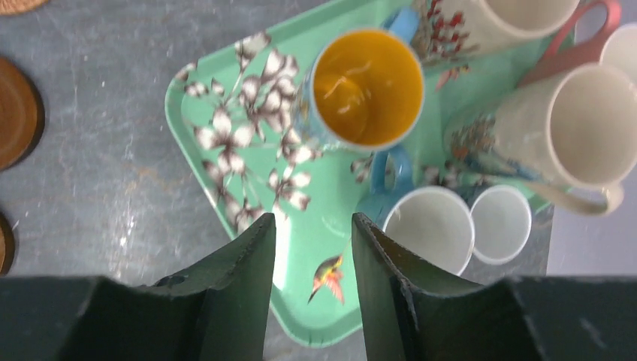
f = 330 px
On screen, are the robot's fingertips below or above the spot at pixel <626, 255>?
above
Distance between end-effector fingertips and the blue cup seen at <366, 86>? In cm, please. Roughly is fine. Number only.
20
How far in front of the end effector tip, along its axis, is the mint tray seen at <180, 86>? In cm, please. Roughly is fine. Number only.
18
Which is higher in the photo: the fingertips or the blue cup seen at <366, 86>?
the blue cup seen at <366, 86>
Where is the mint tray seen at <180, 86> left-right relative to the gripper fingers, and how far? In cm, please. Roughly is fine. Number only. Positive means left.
13
